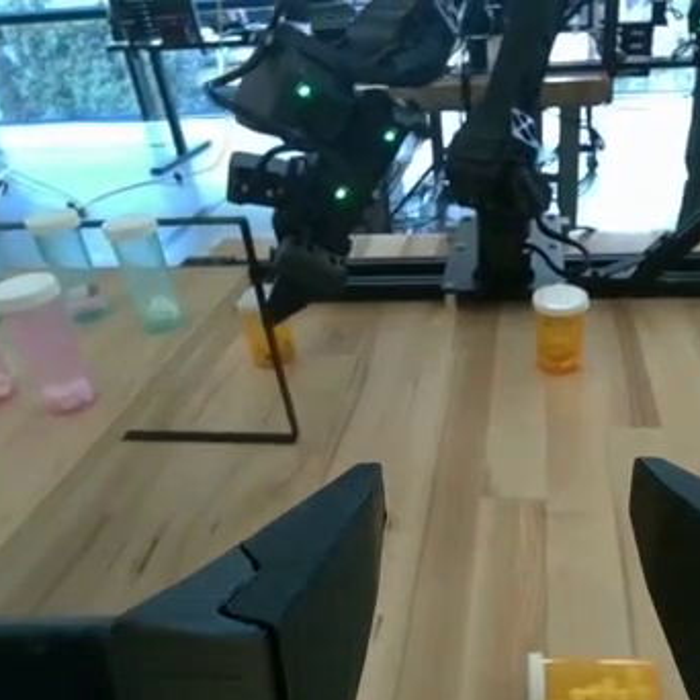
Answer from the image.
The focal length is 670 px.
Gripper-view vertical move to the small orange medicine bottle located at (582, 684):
down
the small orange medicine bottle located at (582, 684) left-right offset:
5.6 centimetres right
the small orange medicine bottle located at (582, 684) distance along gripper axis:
15.4 centimetres
